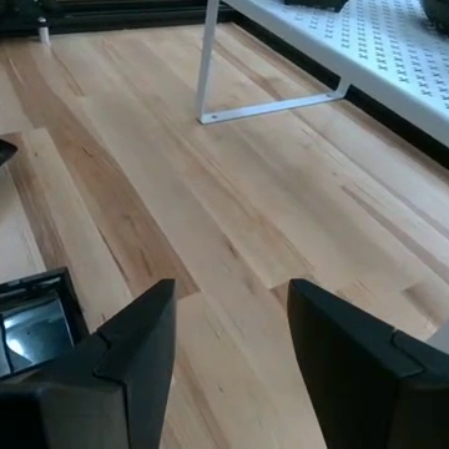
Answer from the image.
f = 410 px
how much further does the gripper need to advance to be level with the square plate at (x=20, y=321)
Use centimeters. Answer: 10.5cm
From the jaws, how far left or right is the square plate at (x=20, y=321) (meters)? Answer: left by 0.116m
